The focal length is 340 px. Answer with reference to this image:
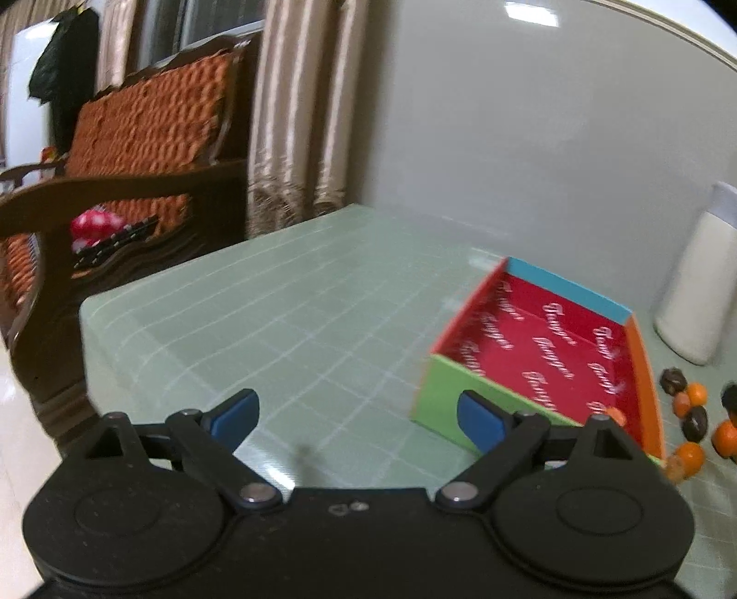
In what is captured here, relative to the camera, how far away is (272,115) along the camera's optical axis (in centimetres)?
55.7

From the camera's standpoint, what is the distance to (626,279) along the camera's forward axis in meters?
0.467

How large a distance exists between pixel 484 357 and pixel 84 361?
0.407 metres

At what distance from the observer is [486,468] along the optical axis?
6.7 cm

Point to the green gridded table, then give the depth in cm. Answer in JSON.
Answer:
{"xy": [286, 322], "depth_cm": 29.0}

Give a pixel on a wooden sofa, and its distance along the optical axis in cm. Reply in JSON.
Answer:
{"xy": [115, 194], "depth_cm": 43.6}

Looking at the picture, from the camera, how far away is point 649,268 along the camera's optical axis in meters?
0.435

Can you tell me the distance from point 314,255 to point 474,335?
0.216 metres

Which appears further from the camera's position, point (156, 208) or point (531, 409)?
point (156, 208)

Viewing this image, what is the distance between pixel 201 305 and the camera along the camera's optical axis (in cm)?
29.2

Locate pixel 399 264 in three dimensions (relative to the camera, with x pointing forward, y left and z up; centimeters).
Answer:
(42.9, -4.7, 5.7)

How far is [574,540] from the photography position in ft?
0.130

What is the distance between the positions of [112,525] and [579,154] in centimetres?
64.6

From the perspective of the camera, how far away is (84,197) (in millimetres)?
386

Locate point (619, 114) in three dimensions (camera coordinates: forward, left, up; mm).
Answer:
(372, -424, 321)

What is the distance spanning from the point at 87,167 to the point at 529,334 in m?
1.703

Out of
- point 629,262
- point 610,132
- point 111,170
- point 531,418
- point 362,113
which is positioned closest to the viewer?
point 531,418

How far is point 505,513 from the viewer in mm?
51

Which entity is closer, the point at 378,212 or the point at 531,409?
the point at 531,409
